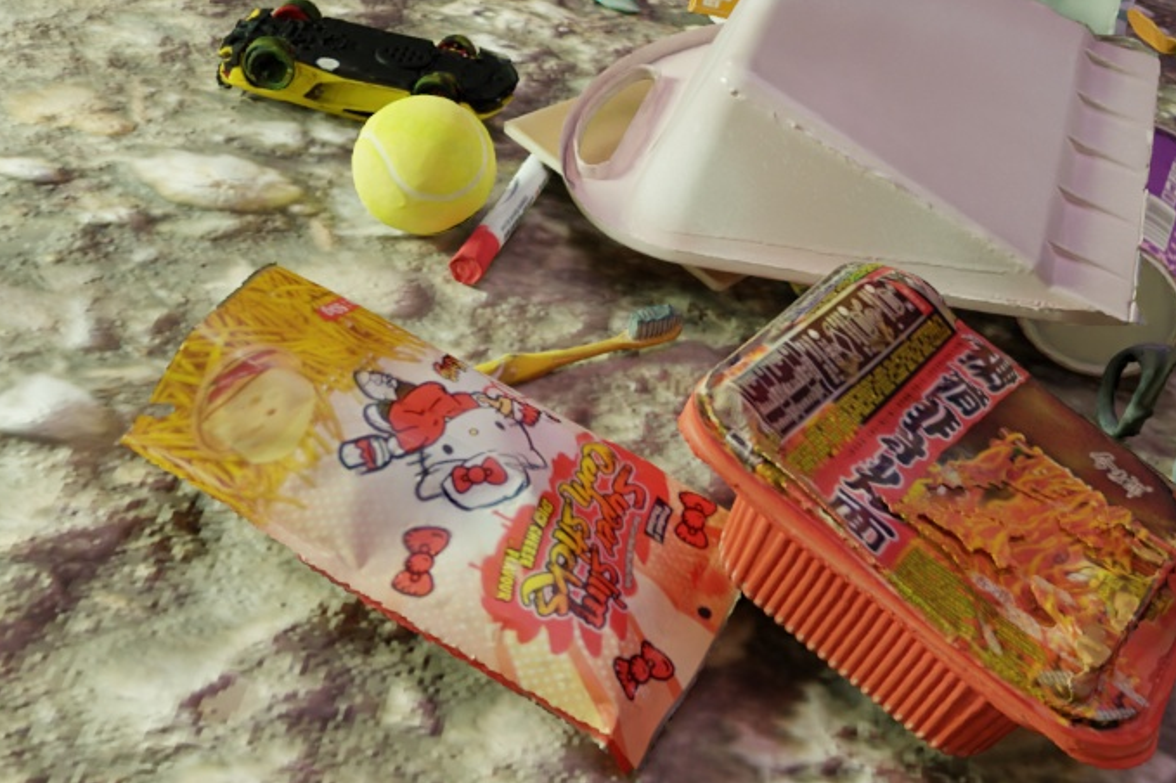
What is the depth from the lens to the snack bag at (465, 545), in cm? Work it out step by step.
Edges: (223, 300), (726, 620)
Physical span across the line of sight ≈ 21.0 cm
Span in pixels = sqrt((726 - 223)^2 + (620 - 300)^2) = 596 px
Focal length ≈ 1590 px
Distance from the camera = focal length * physical span / span in pixels = 1590 * 21.0 / 596 = 56.0 cm
